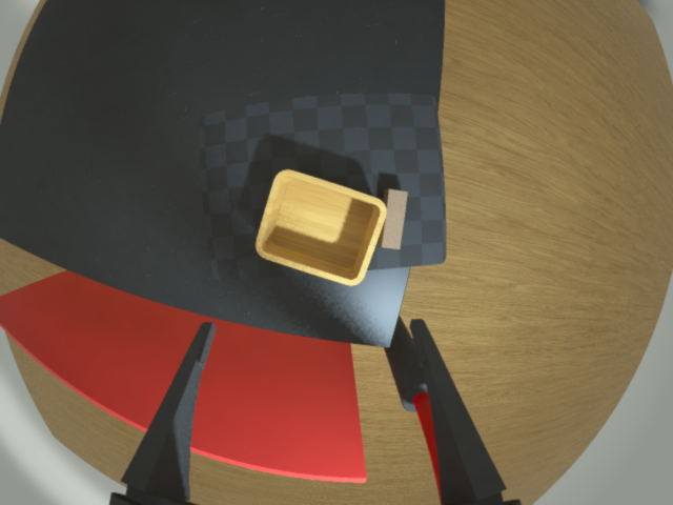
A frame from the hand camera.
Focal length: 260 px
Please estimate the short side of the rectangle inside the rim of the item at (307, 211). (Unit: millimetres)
113

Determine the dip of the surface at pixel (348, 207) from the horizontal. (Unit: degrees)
0

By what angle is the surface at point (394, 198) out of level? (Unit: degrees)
0

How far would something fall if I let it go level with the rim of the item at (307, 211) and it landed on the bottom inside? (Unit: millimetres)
68

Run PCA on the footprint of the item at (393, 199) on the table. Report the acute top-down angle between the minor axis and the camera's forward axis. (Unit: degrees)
84

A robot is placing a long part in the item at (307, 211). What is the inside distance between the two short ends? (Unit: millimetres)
146

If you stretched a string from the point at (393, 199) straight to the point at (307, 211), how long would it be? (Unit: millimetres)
140

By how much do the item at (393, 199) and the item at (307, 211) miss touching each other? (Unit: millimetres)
8

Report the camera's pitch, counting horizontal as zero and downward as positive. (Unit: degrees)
79

